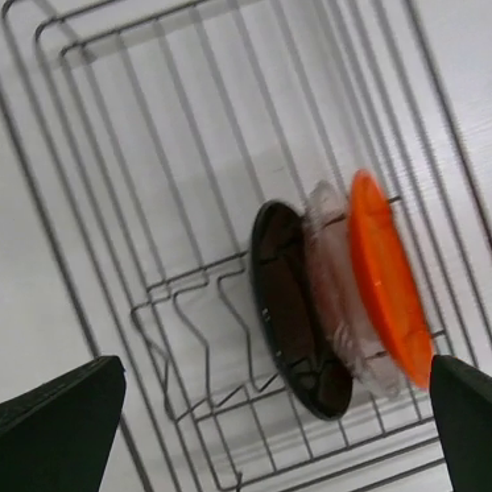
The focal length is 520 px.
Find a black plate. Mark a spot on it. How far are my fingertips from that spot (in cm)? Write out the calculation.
Where the fingertips would meet: pixel (272, 367), depth ≈ 14.9 cm
Black plate: pixel (310, 368), depth ≈ 31.2 cm
Forward = object depth − fingertip depth = 31.2 − 14.9 = 16.3 cm
Right of the fingertips ≈ 1.7 cm
Down from the fingertips ≈ 1.9 cm
Distance = √(forward² + right² + down²) = √(16.3² + 1.7² + 1.9²) = 16.5 cm
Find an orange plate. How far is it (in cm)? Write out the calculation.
Location: (377, 256)
Opposite edges: (353, 179), (418, 386)
Span in pixels = √((418 − 353)² + (386 − 179)²) = 217 px
Real span ≈ 13.0 cm
Distance from the camera = focal length × real span ÷ span in pixels = 520 × 13.0 ÷ 217 = 31.2 cm
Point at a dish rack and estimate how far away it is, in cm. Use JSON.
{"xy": [161, 115], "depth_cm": 40.9}
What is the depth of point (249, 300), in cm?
41.7
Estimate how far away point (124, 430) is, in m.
0.421
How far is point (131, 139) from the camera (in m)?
0.410
